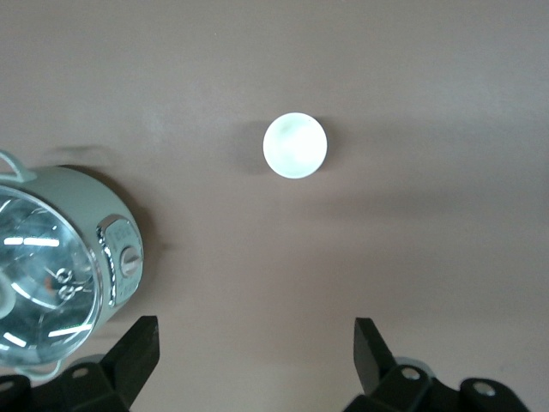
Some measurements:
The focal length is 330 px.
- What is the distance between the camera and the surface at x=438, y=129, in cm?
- Roughly 46.8 cm.
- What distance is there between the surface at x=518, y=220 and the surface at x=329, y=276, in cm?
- It comes to 29.6 cm.
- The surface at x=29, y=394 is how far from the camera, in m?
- Its depth is about 0.100 m.
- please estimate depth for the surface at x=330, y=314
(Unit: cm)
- Roughly 54.3 cm from the viewpoint.
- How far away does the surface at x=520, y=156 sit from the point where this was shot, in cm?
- Maybe 47.4 cm.
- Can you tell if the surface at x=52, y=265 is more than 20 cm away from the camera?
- Yep.
